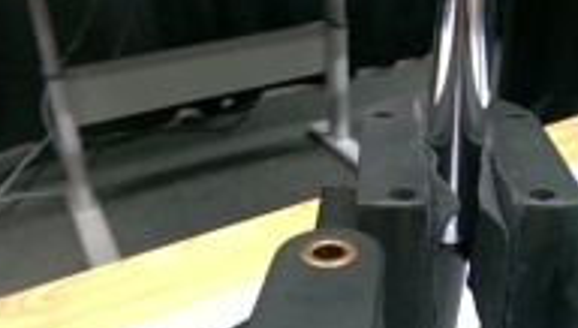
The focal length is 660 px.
- the makeup brush at (x=462, y=46) distance from the spot at (x=142, y=194): 181 centimetres
- the spot at (x=236, y=302) distance from the spot at (x=46, y=109): 152 centimetres
- est. distance the spot at (x=106, y=191) to the spot at (x=67, y=203): 10 centimetres
- Distance (the spot at (x=278, y=46), the spot at (x=224, y=109)): 52 centimetres
- distance camera to the spot at (x=67, y=203): 187 centimetres
- closer to viewer the spot at (x=224, y=109) vs the makeup brush at (x=462, y=46): The makeup brush at (x=462, y=46)
- depth at the spot at (x=46, y=109): 179 centimetres
